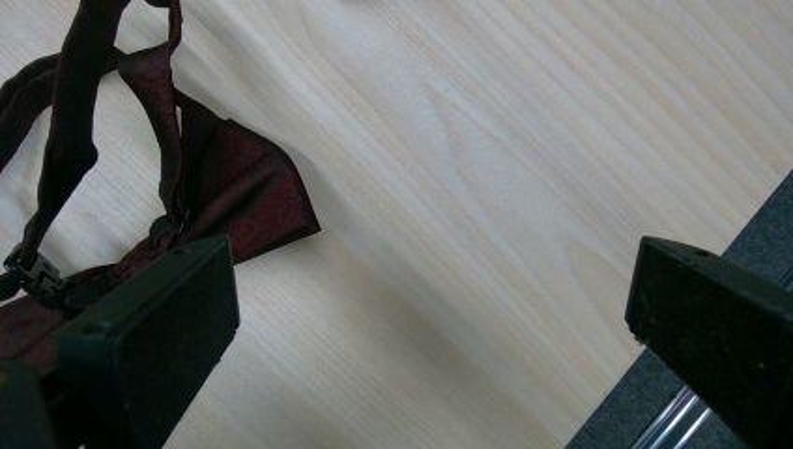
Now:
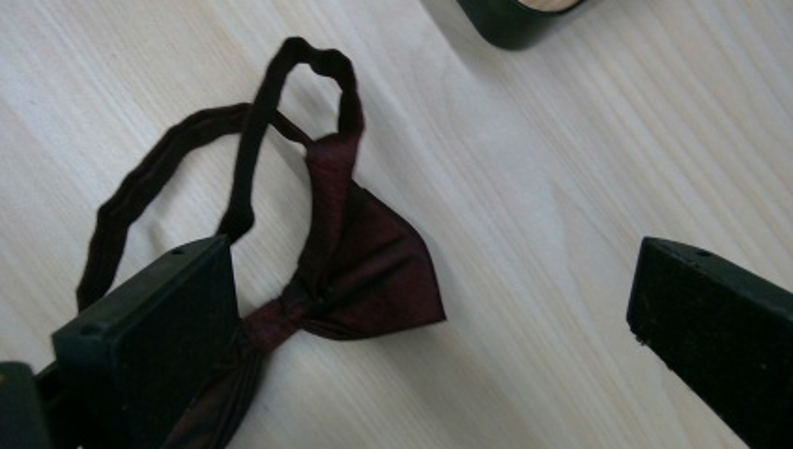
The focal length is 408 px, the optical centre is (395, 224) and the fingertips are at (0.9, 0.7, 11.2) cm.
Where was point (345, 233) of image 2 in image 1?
[201, 158]
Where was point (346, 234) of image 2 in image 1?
[205, 159]
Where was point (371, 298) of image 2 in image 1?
[242, 221]
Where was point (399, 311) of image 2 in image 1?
[269, 228]
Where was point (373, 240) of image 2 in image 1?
[237, 163]
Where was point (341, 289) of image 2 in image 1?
[210, 215]
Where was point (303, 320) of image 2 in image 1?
[172, 250]
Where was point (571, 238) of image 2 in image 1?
[454, 138]
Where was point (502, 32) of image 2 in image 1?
out of view
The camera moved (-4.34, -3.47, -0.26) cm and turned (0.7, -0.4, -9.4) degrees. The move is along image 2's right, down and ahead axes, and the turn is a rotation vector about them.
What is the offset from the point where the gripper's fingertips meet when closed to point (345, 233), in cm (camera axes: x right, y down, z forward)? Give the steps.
Match in image 1: (201, 158)
Lens distortion: small
With the camera's turn undone = (201, 158) rotated by (-0.7, 0.4, 9.4) degrees = (218, 133)
Shift in x = 218 - 345 = -127 px
Pixels from centre = 218 - 395 = -177 px
Depth = (focal length · move right - pixels from centre · move ahead) / shift = (408 · (-4.34) - (-177) · (-0.26)) / (-127) = (-1770.72 - 46.02) / (-127) = -1816.74 / (-127) = 14.3 cm
Right of the camera = (x - centre x) · depth / focal length = (345 - 395) · 14.3 / 408 = -1.8 cm
Down from the camera = (y - centre y) · depth / focal length = (233 - 224) · 14.3 / 408 = 0.3 cm
Offset = (right, down, depth) - fingertips = (-1.8, 0.3, 14.3) - (0.9, 0.7, 11.2) = (-2.7, -0.4, 3.1) cm
Is that point where the fingertips would close? no
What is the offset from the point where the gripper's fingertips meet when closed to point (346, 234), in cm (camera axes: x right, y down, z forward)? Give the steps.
Match in image 1: (205, 159)
Lens distortion: small
With the camera's turn undone = (205, 159) rotated by (-0.7, 0.4, 9.4) degrees = (222, 135)
Shift in x = 222 - 346 = -124 px
Pixels from centre = 222 - 395 = -173 px
Depth = (focal length · move right - pixels from centre · move ahead) / shift = (408 · (-4.34) - (-173) · (-0.26)) / (-124) = (-1770.72 - 44.98) / (-124) = -1815.7 / (-124) = 14.6 cm
Right of the camera = (x - centre x) · depth / focal length = (346 - 395) · 14.6 / 408 = -1.8 cm
Down from the camera = (y - centre y) · depth / focal length = (234 - 224) · 14.6 / 408 = 0.4 cm
Offset = (right, down, depth) - fingertips = (-1.8, 0.4, 14.6) - (0.9, 0.7, 11.2) = (-2.7, -0.3, 3.4) cm
Is that point where the fingertips would close? no
